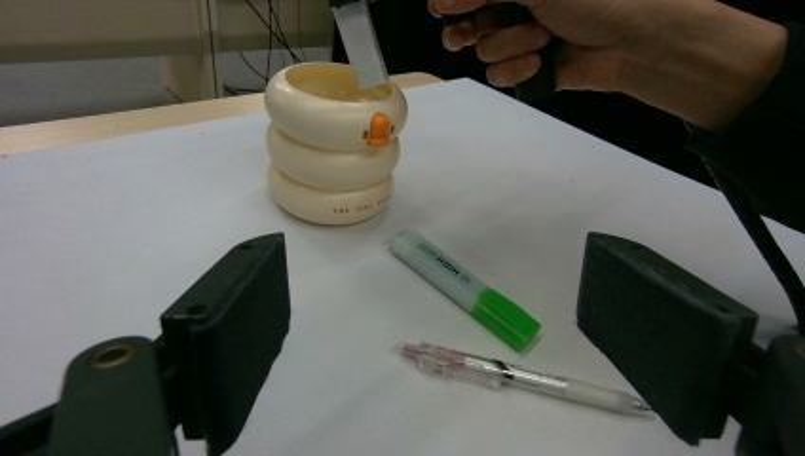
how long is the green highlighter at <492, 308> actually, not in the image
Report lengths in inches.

approx. 4.6 inches

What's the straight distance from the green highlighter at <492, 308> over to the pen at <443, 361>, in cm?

approx. 5.1 centimeters

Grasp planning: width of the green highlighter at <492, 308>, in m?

approx. 0.021 meters

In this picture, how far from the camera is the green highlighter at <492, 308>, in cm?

approx. 26.5 centimeters

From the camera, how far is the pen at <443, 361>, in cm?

approx. 23.7 centimeters

